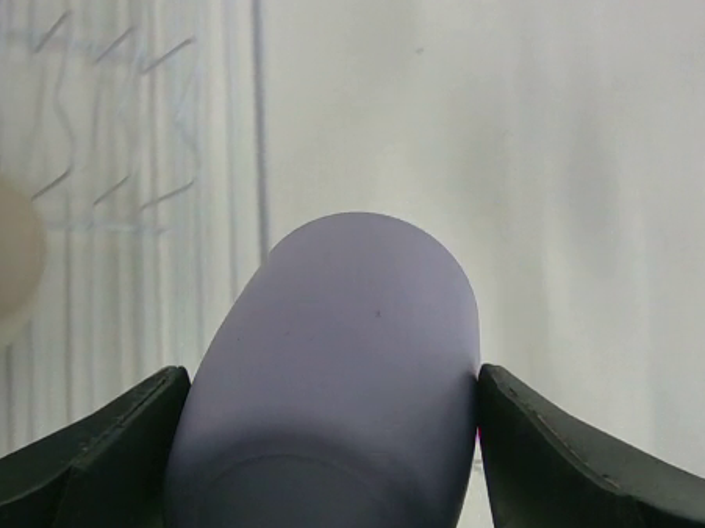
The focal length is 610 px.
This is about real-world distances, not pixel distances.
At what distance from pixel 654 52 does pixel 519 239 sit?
34.2 centimetres

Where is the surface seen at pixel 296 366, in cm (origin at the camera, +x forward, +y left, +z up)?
(11.3, 1.1, -1.9)

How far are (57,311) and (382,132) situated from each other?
28.2cm

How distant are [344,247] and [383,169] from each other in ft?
1.138

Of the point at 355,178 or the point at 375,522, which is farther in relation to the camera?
the point at 355,178

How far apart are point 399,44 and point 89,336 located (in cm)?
34.3

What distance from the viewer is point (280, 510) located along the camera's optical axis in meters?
0.104

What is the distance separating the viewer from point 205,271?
0.402 metres

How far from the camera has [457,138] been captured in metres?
0.545

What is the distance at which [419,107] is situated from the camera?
0.526m

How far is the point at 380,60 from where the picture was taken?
511mm

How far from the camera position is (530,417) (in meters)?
0.106

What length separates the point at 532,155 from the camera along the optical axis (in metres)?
0.595

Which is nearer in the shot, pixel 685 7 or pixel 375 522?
pixel 375 522

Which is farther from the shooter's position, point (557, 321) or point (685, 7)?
point (685, 7)

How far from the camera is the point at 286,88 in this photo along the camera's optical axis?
18.05 inches

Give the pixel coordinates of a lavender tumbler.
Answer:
(327,475)

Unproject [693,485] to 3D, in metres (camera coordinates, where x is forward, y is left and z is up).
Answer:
(0.079, -0.044, -0.029)
